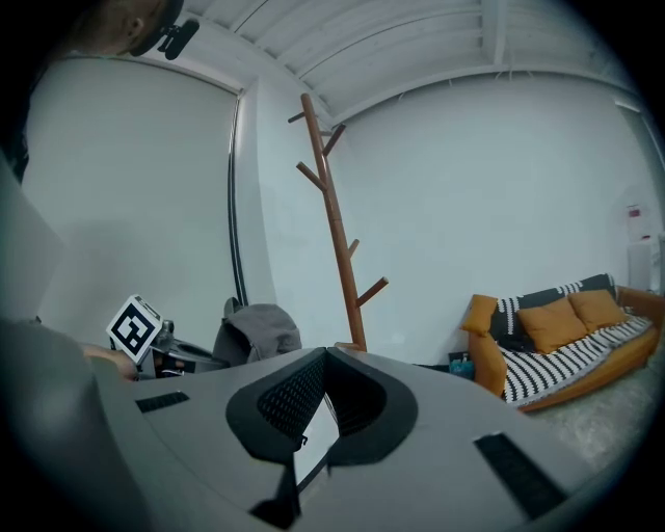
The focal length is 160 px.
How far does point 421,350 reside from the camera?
1.238 metres

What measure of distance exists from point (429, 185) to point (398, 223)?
411mm

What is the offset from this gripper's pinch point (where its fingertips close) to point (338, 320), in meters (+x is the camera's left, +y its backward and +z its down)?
(-0.044, -0.805, 0.255)

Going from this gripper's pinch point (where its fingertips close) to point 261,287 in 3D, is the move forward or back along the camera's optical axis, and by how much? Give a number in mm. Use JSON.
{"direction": "forward", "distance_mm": 519}

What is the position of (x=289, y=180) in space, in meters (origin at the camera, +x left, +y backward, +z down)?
(0.220, -0.732, -0.458)

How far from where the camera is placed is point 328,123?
4.002ft

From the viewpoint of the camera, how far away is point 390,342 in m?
1.378

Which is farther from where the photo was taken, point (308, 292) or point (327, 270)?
point (327, 270)

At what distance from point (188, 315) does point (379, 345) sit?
152.2 cm

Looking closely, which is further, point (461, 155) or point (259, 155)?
point (461, 155)

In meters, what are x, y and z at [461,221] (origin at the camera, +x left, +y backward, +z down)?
(-0.994, -0.977, -0.362)

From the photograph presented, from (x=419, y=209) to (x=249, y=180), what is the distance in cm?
120.0

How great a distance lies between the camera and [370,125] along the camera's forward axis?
120.8cm

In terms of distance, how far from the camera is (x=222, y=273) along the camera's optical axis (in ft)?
2.095

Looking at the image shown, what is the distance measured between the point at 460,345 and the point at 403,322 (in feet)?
1.842

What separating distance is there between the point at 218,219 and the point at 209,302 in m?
0.388

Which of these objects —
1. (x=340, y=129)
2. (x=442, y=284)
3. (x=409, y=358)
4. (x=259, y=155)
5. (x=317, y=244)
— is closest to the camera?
(x=340, y=129)

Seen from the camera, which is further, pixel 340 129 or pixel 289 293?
pixel 289 293

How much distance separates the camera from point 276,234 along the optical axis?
62.8cm

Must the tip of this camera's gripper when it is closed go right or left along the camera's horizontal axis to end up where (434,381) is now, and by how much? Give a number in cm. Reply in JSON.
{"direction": "right", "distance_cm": 5.5}

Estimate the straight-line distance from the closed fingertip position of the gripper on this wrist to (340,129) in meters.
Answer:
0.417

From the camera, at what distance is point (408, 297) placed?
1.264 meters

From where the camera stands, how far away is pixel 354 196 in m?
1.387

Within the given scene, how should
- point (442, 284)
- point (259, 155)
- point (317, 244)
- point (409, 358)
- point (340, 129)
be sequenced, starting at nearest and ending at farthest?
point (340, 129), point (259, 155), point (317, 244), point (442, 284), point (409, 358)

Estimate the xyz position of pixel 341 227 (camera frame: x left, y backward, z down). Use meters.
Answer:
(-0.022, -0.371, -0.101)

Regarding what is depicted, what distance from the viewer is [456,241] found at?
1020 millimetres

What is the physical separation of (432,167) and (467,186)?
31.1 cm
